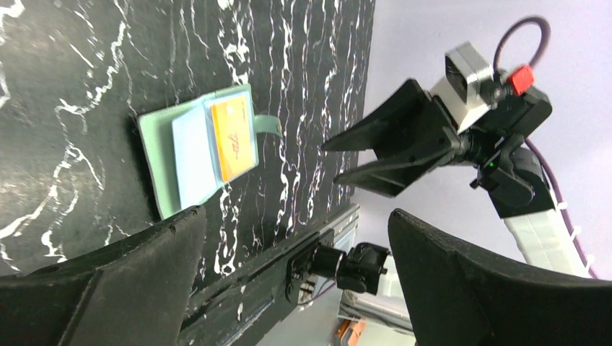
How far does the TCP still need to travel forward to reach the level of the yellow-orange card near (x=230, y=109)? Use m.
About 0.184m.

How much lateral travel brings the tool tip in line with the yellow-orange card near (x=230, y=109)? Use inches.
2.8in to the left.

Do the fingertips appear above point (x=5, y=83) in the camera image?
No.

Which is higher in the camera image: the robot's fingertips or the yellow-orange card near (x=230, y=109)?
The yellow-orange card near (x=230, y=109).

